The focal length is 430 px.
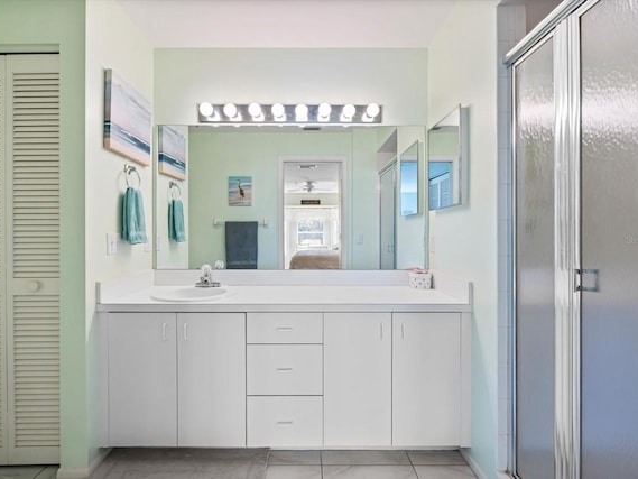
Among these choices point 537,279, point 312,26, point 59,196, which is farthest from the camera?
point 312,26

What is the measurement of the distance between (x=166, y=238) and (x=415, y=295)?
159 centimetres

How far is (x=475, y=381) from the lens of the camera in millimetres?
2092

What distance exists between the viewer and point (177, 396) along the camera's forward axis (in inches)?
84.0

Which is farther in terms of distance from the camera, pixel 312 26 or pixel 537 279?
pixel 312 26

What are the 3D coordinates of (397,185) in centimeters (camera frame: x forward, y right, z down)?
(277, 50, -35)

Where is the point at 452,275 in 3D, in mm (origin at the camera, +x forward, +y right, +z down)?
(2361, 727, 196)

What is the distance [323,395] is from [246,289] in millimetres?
847

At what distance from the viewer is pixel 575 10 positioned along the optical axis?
4.45 ft

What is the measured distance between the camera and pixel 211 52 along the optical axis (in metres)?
2.74

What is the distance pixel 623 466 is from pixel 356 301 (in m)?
1.27

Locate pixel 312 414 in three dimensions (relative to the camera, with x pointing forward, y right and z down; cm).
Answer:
(216, -3, 88)

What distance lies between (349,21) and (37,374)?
2441 mm

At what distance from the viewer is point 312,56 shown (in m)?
2.77

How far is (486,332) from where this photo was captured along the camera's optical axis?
1.97m

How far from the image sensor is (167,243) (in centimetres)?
276

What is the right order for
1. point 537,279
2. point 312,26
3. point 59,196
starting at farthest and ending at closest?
point 312,26
point 59,196
point 537,279

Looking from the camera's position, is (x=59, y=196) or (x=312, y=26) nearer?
(x=59, y=196)

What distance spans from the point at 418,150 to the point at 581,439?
1.87 metres

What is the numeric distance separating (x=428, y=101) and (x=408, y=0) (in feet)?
2.28

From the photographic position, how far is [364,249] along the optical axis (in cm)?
278

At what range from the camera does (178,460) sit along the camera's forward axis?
215 cm

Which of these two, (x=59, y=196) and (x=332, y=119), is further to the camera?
(x=332, y=119)
